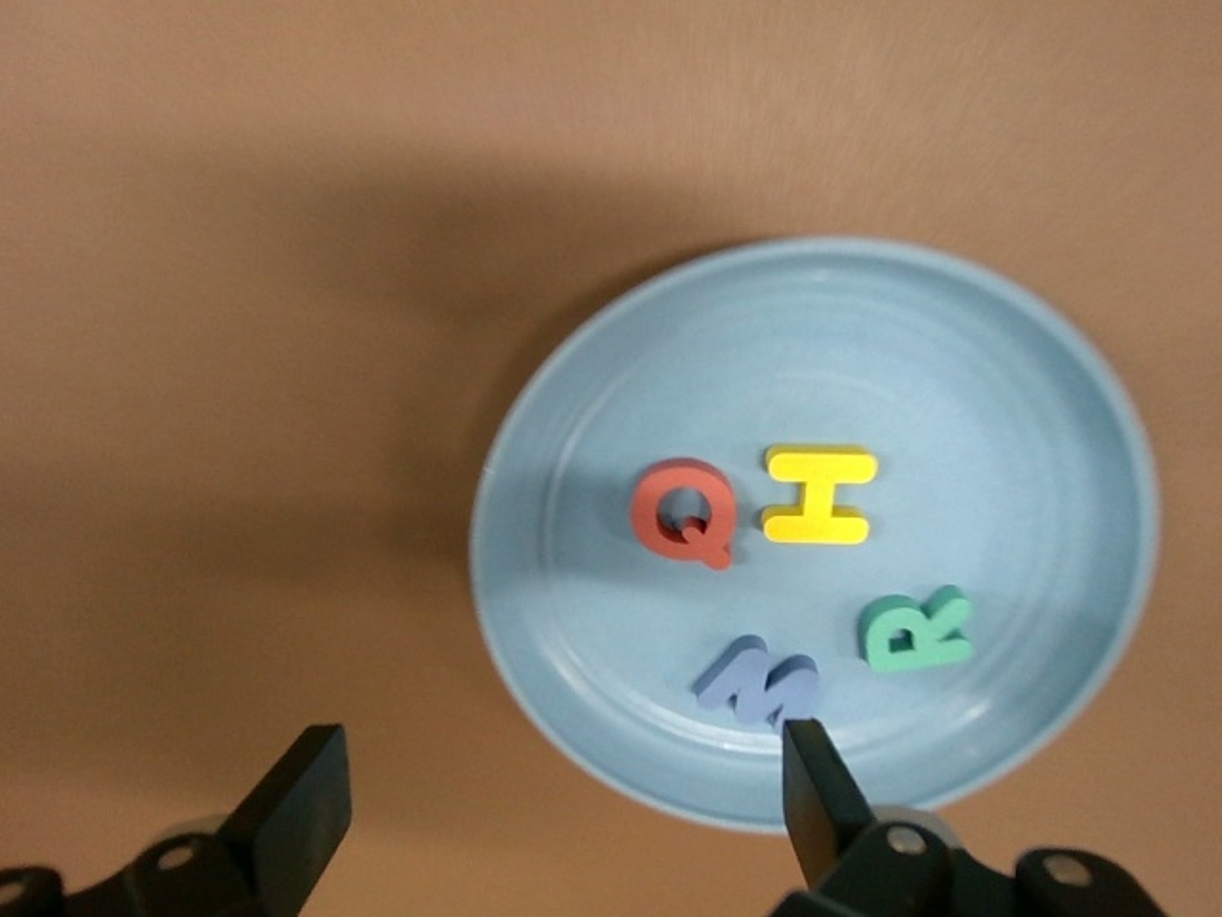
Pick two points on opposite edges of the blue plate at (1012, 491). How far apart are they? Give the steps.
Physical span ≈ 19.2 cm
Edges: (475, 585), (1151, 475)
Apparent span = √((1151 - 475)² + (585 - 475)²) = 685 px
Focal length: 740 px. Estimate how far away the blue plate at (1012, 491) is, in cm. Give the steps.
Depth = focal length × physical span / apparent span = 740 × 19.2 / 685 = 20.7 cm
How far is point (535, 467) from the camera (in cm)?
22.1
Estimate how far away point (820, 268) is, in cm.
19.4
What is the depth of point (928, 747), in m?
0.250
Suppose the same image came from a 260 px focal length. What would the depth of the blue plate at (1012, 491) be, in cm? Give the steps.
Depth = focal length × physical span / apparent span = 260 × 19.2 / 685 = 7.3 cm
